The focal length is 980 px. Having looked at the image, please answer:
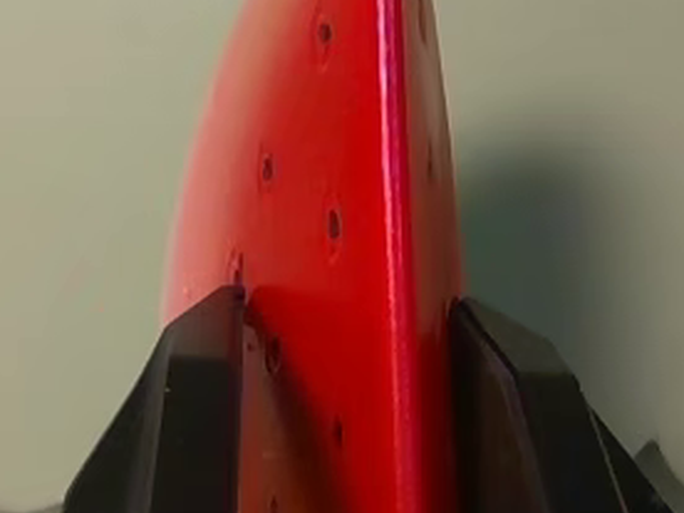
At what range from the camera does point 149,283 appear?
19.3 cm

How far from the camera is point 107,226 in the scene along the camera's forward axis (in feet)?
0.640

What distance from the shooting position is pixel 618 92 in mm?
175

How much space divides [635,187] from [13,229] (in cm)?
12.3

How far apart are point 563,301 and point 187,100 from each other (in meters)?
0.080

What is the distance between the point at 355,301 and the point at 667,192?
88 mm

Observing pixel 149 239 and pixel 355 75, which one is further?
pixel 149 239

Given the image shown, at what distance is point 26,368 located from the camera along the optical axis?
0.660 feet

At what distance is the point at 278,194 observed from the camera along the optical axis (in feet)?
0.418

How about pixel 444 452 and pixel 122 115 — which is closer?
pixel 444 452

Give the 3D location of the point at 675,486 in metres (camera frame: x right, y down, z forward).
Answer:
(0.059, 0.041, 0.179)

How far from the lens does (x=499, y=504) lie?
0.096 metres

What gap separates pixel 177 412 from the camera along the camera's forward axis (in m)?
0.096

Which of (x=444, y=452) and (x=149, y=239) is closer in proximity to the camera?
(x=444, y=452)

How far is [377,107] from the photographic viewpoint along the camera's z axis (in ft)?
0.342

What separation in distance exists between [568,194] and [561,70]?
2.2 cm

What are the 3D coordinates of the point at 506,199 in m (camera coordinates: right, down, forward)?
(0.030, -0.010, 0.183)

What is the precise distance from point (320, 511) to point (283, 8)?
0.065 metres

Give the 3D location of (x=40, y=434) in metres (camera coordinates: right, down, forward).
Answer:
(-0.063, 0.038, 0.201)

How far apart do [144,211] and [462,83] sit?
6.6cm

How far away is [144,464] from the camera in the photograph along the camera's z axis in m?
0.090
